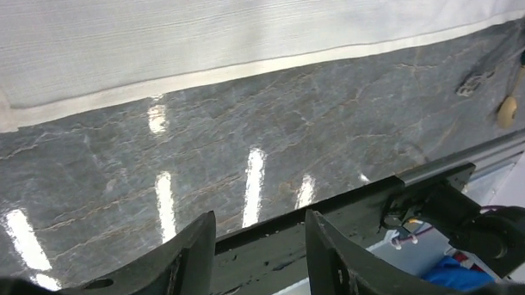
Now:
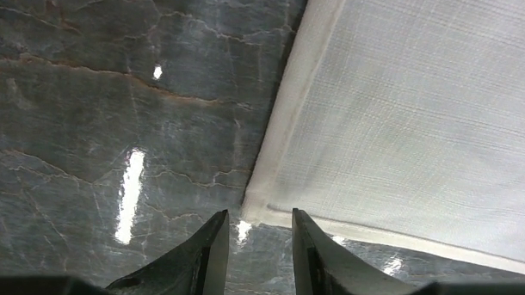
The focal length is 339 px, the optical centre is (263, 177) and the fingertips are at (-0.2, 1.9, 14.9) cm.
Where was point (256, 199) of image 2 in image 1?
out of view
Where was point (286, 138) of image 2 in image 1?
out of view
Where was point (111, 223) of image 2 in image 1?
out of view
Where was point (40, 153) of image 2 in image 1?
out of view
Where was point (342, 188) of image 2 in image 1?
[69, 57]
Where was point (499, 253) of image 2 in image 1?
[249, 58]
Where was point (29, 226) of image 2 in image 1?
out of view
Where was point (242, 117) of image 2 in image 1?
out of view
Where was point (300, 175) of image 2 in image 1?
[15, 59]
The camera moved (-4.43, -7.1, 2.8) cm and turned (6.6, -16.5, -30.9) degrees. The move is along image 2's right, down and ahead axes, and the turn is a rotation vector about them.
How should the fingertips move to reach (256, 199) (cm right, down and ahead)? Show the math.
Match in image 1: out of view, so can't triangulate
Estimated depth ≈ 16.0 cm
Right of the camera = (x - centre x) · depth / focal length = (256 - 263) · 16.0 / 339 = -0.3 cm
Down from the camera = (y - centre y) · depth / focal length = (199 - 177) · 16.0 / 339 = 1.0 cm
Offset = (right, down, depth) - fingertips = (-0.3, 1.0, 16.0) - (-0.2, 1.9, 14.9) = (-0.1, -0.9, 1.1) cm
Between the fingers? maybe
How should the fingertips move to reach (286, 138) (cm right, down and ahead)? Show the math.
Match in image 1: out of view, so can't triangulate
Estimated depth ≈ 13.8 cm
Right of the camera = (x - centre x) · depth / focal length = (286 - 263) · 13.8 / 339 = 0.9 cm
Down from the camera = (y - centre y) · depth / focal length = (138 - 177) · 13.8 / 339 = -1.6 cm
Offset = (right, down, depth) - fingertips = (0.9, -1.6, 13.8) - (-0.2, 1.9, 14.9) = (1.1, -3.5, -1.1) cm
Between the fingers? no
